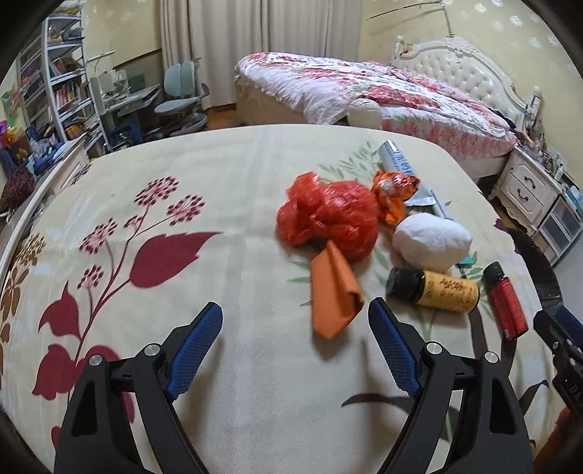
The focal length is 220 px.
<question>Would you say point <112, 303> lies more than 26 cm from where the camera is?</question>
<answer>no</answer>
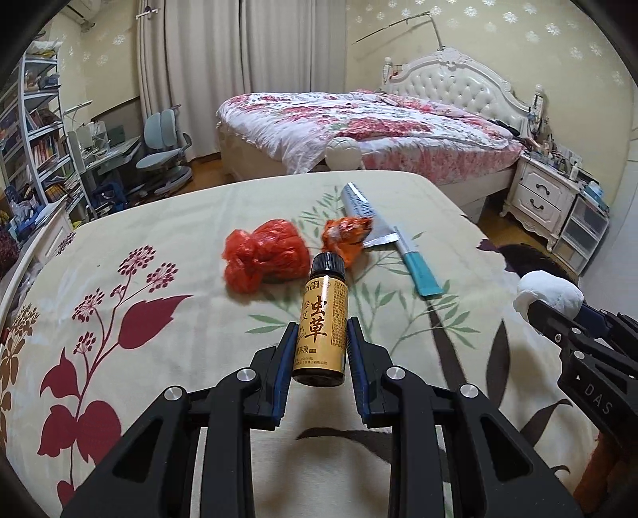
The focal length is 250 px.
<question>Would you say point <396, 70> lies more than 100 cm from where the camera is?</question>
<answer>yes</answer>
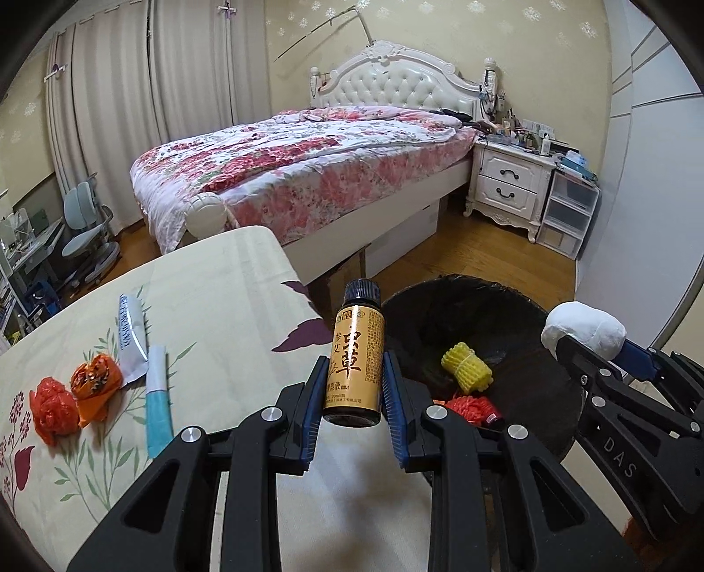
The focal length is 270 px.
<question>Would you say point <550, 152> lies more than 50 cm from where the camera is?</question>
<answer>yes</answer>
